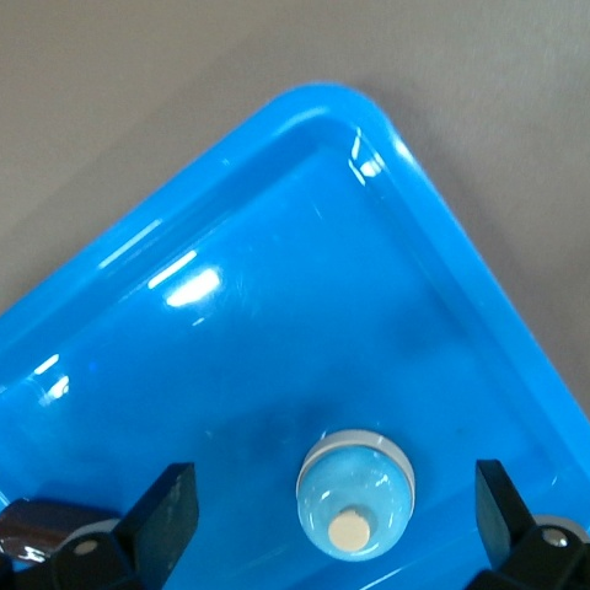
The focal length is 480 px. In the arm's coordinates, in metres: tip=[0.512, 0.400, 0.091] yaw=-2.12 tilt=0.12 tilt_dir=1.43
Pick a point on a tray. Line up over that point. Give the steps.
Tray: pixel (296, 294)
Spot straight below the gripper: (363, 380)
Gap right in the image ≈ -0.035 m
Gap up in the image ≈ 0.047 m
Image right, in the arm's axes = (cos(yaw), sin(yaw)) = (cos(-2.12), sin(-2.12)) = (-0.522, -0.853)
Image up, in the arm's axes = (-sin(yaw), cos(yaw)) = (0.853, -0.522)
Move = gap right × image right + gap up × image up = -0.035 × (-0.522, -0.853) + 0.047 × (0.853, -0.522) = (0.058, 0.005) m
New position = tip + move = (0.512, 0.400) + (0.058, 0.005) = (0.570, 0.405) m
Distance to move = √(0.058² + 0.005²) = 0.058 m
Lined up before moving (within 0.02 m)? 0.058 ≥ 0.02, so no
